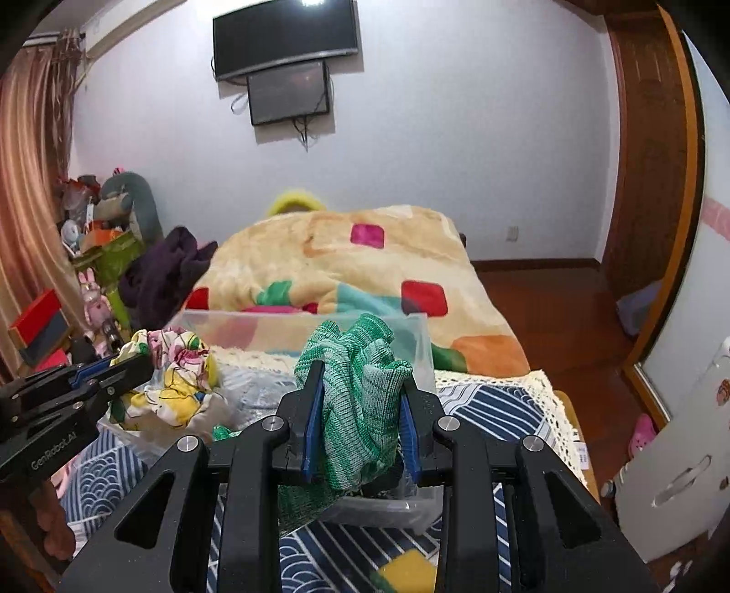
Point to a green knit cloth, then give the depth in cm.
=> x=361, y=406, 10cm
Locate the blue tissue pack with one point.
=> I can't find the blue tissue pack in this picture.
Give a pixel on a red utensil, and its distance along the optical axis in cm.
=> I can't answer that: there isn't a red utensil in the photo.
